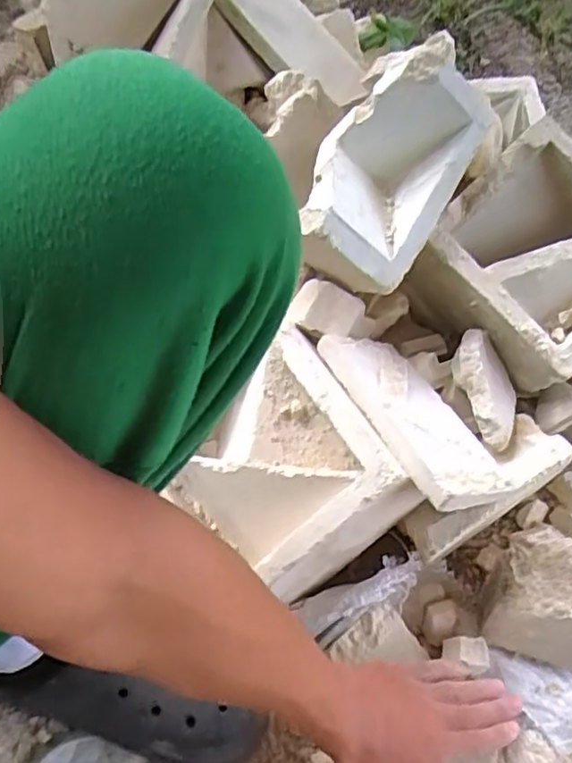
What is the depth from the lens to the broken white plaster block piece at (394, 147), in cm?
61.9
